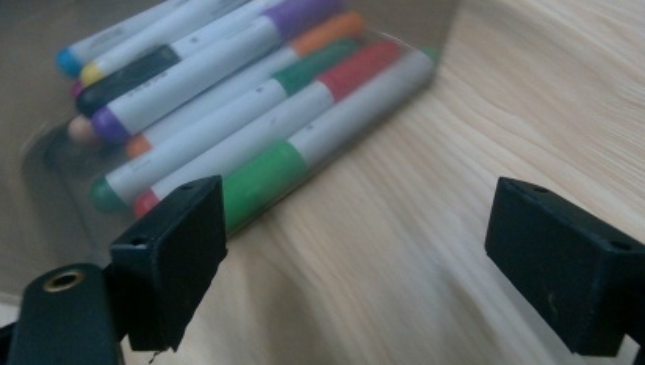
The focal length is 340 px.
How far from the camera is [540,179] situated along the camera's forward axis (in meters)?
0.134

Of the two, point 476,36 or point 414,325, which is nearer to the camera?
point 414,325

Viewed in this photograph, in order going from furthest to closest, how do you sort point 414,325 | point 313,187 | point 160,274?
point 313,187 → point 414,325 → point 160,274

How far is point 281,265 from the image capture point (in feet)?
0.404

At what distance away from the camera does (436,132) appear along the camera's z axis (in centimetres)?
15.3

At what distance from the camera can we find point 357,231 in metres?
0.129

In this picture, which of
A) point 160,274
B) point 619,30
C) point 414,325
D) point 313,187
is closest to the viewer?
point 160,274

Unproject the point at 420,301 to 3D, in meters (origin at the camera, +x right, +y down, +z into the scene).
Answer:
(0.032, 0.039, 0.112)

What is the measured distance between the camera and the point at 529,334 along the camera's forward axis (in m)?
0.103

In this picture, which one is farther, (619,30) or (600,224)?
(619,30)

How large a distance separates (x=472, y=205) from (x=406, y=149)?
0.037 meters

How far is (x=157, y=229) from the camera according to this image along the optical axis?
2.60 inches

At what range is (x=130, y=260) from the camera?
6.1cm

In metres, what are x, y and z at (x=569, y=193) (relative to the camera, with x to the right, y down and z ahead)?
(0.094, 0.004, 0.129)

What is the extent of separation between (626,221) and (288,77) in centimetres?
14.4

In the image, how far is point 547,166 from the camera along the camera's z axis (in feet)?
0.449

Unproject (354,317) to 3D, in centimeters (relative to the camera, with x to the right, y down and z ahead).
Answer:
(1.1, 4.4, 11.1)

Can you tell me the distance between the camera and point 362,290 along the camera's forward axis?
116 millimetres

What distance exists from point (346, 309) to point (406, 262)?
0.027m

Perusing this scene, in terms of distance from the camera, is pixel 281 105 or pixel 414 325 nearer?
pixel 414 325

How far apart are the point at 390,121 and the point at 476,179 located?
0.047m

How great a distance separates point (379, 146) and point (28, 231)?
0.479 ft

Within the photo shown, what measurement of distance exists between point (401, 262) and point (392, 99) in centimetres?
7.9
